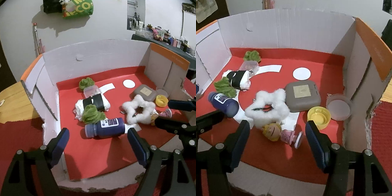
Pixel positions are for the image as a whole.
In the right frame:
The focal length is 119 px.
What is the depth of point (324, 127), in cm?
13.6
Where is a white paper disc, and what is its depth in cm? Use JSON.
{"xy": [302, 73], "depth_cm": 21.2}
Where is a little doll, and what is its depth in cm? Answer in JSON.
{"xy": [280, 134], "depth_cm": 13.4}
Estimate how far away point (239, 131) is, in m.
0.091
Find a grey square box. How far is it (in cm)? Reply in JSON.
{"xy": [302, 95], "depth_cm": 16.0}
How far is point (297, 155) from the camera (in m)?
0.125
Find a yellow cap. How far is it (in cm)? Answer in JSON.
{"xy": [319, 116], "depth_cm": 14.7}
